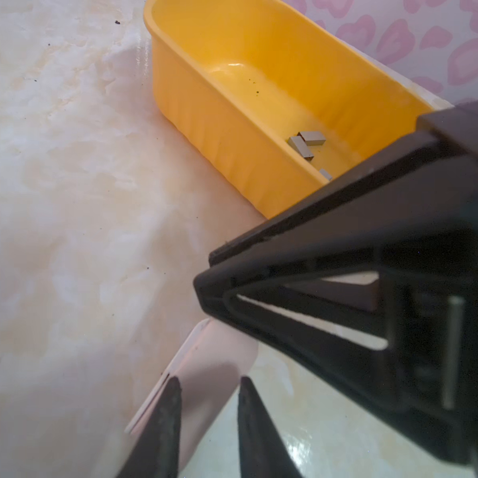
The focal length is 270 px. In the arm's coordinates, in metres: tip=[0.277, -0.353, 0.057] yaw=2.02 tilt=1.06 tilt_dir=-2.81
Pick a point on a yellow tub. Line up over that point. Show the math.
Yellow tub: pixel (256, 78)
Spot straight below the gripper: (198, 396)
Offset right in the picture ≈ 0.066 m
Offset up in the picture ≈ 0.293 m
Picture right, in the arm's axes = (cos(yaw), sin(yaw)) = (cos(2.02), sin(2.02)) = (-0.434, 0.901)
Picture up, in the arm's axes = (-sin(yaw), cos(yaw)) = (-0.901, -0.434)
Move = offset right × picture right + offset up × picture up = 0.066 × (-0.434, 0.901) + 0.293 × (-0.901, -0.434) = (-0.293, -0.068) m
Target = tip + move = (0.277, -0.353) + (-0.293, -0.068) = (-0.016, -0.421) m
Length of the move = √((-0.293)² + (-0.068)²) = 0.301 m
Lined up before the move (within 0.02 m)? 0.301 ≥ 0.02, so no
